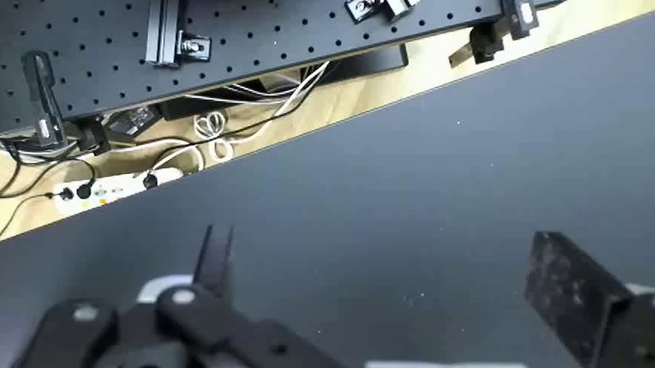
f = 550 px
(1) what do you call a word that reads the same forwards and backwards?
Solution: it's called a palindrome, like "level".
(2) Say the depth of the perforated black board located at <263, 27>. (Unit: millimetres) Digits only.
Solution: 604
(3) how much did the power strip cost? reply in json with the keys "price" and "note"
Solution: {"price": null, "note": "can't tell the price from the photo"}
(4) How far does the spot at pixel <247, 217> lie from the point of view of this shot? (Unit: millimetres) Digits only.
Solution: 600
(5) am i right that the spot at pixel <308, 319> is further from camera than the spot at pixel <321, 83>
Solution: no
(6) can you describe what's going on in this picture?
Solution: it's a view looking down at a workspace, with a big dark, flat surface across the middle and a black board full of holes along the top. between them there's a strip of light wood with a tangle of cables and a white power strip. blurry dark parts, probably from the gripper, show up along the bottom.
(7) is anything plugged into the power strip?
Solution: yep, some black plugs
